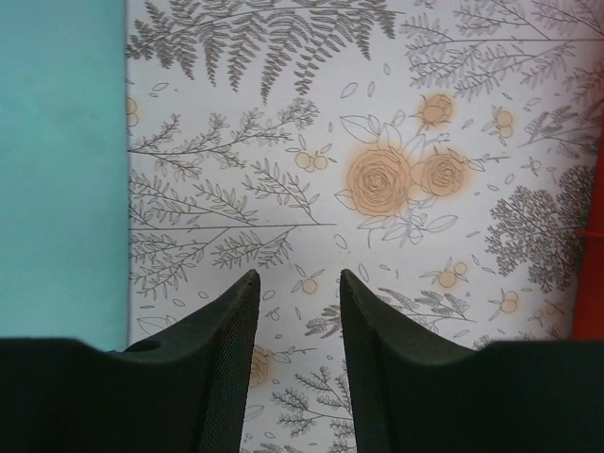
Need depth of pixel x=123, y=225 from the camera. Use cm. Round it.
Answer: 21 cm
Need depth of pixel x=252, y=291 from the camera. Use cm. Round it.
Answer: 12 cm
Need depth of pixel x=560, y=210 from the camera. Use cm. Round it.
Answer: 24 cm
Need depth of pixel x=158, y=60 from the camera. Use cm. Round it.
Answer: 21 cm
